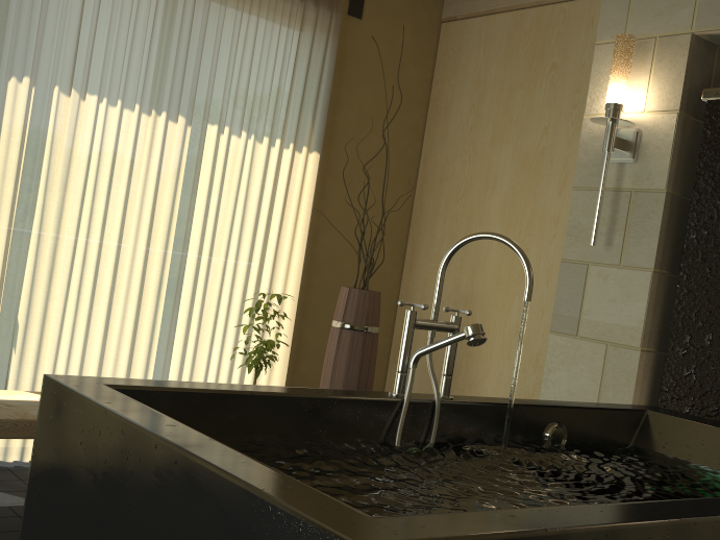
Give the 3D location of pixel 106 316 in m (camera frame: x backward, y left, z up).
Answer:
(-4.16, 1.14, -0.21)

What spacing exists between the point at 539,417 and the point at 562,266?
4.41ft

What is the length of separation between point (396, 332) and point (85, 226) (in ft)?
6.21

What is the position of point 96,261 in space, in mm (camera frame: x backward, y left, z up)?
(-4106, 1170, 39)

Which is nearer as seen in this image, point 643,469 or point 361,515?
point 361,515

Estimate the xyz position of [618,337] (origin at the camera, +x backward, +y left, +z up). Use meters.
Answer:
(-3.65, -1.02, -0.27)

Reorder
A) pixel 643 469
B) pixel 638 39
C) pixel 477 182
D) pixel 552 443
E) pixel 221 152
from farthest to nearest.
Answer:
pixel 477 182 > pixel 221 152 > pixel 638 39 > pixel 552 443 > pixel 643 469

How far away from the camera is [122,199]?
4.16m

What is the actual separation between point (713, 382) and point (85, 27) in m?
2.92

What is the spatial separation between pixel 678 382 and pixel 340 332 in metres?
1.45

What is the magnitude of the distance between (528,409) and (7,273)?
7.68ft

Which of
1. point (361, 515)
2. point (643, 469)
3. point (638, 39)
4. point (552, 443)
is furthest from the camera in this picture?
point (638, 39)

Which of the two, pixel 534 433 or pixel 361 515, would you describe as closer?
pixel 361 515

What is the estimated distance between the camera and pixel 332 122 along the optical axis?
4843mm

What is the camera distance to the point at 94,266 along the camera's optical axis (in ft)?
13.5

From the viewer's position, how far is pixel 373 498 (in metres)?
1.74

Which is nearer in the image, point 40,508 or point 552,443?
point 40,508

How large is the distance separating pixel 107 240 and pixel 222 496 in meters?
3.00

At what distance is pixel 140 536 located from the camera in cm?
147

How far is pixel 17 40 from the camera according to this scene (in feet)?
12.5

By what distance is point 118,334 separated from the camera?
4.20 m

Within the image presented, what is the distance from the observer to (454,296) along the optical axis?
4874 mm

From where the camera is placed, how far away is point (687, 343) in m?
3.43
